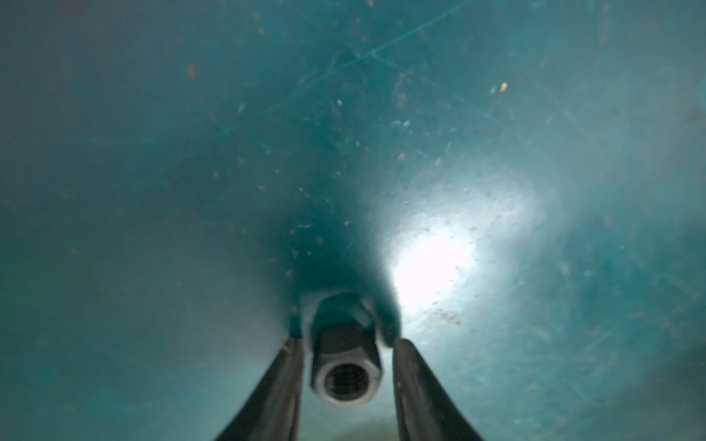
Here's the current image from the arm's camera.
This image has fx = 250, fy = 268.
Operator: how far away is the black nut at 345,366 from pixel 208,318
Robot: 5.1 centimeters
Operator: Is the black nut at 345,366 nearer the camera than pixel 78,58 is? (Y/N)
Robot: N
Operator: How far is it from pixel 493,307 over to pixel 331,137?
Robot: 8.5 centimeters
